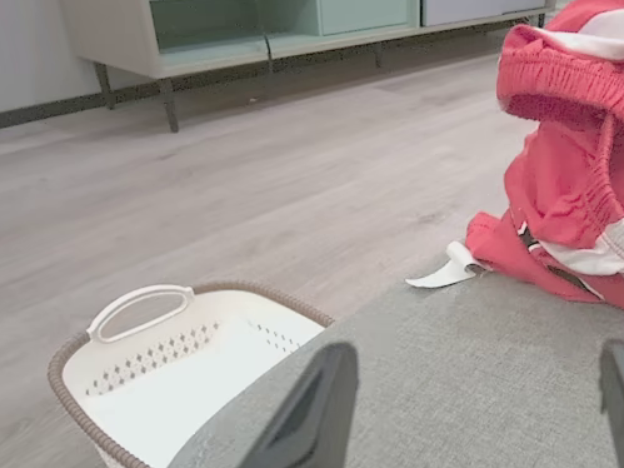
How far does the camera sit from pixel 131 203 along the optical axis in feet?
4.529

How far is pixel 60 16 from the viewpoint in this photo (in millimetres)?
1874

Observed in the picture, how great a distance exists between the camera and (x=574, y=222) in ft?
0.842

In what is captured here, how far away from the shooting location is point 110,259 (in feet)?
3.863

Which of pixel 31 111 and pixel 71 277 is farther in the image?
pixel 31 111

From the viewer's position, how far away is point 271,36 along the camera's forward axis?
1.991 metres

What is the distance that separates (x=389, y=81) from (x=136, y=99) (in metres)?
0.807

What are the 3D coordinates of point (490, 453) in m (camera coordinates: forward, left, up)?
(0.211, -0.064, -0.081)

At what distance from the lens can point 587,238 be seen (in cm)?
25.1

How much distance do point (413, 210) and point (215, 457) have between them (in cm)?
104.8

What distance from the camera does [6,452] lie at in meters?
0.774

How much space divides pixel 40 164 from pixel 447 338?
149.9 cm

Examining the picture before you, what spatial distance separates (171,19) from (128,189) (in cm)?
59.8

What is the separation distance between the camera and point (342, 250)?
3.760 ft

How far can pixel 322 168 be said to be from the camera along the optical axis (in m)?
1.519

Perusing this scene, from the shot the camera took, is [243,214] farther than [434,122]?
No

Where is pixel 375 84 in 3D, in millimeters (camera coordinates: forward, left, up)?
(2206, -227, 516)

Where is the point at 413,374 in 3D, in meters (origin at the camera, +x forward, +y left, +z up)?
(0.260, -0.043, -0.061)

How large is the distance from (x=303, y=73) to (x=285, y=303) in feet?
5.804

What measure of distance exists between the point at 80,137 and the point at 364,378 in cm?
165.7

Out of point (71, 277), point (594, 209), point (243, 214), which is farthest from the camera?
point (243, 214)

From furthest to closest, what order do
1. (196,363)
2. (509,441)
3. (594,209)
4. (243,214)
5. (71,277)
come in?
(243,214) > (71,277) > (196,363) > (594,209) > (509,441)

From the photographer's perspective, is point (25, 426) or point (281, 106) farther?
point (281, 106)
